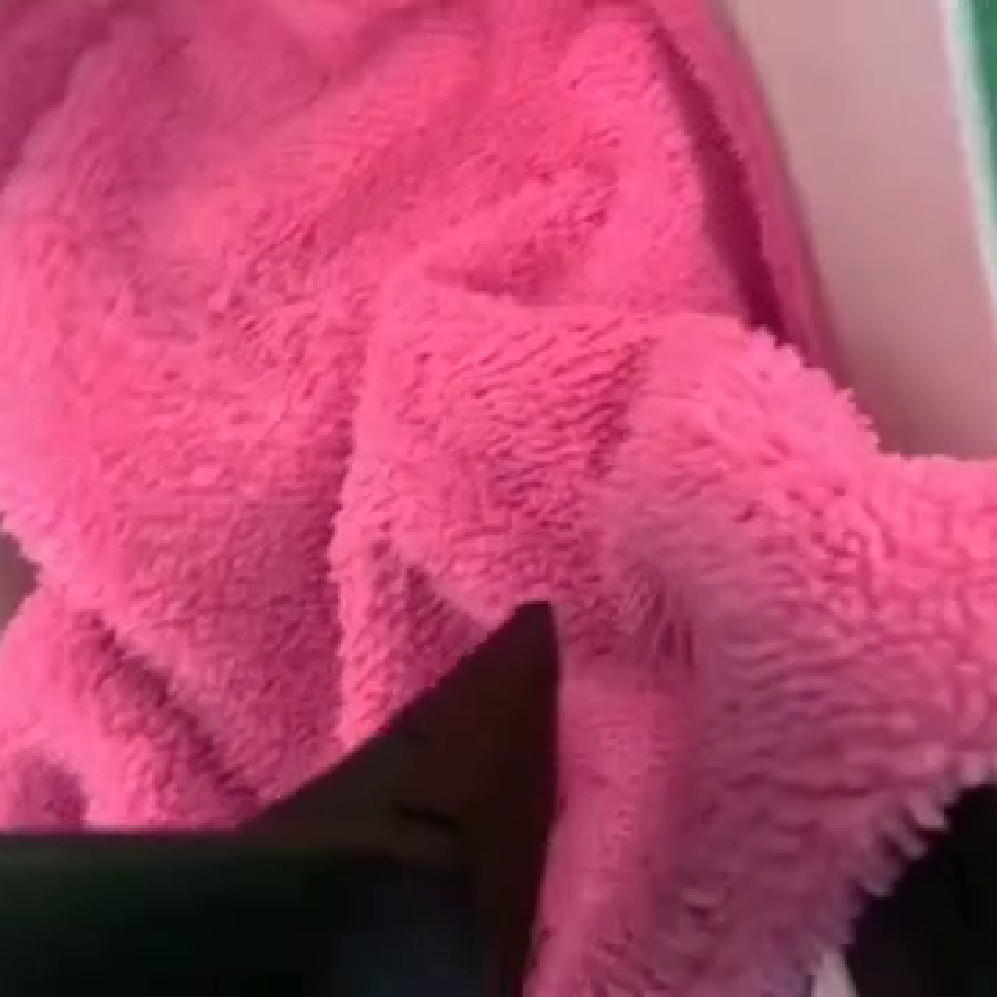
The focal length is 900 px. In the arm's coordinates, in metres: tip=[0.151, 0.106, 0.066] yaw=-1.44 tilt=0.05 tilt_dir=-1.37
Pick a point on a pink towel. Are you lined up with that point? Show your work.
Pink towel: at (364, 245)
Spot straight below the gripper: (673, 651)
Gap right in the picture ≈ -0.041 m
Gap up in the picture ≈ 0.045 m
Picture right, in the arm's axes = (cos(yaw), sin(yaw)) = (cos(-1.44), sin(-1.44)) = (0.130, -0.991)
Picture up, in the arm's axes = (-sin(yaw), cos(yaw)) = (0.991, 0.130)
Move = gap right × picture right + gap up × picture up = -0.041 × (0.130, -0.991) + 0.045 × (0.991, 0.130) = (0.039, 0.046) m
New position = tip + move = (0.151, 0.106) + (0.039, 0.046) = (0.190, 0.152) m
Length of the move = √(0.039² + 0.046²) = 0.060 m
Lined up (within 0.02 m)? 0.060 ≥ 0.02, so no
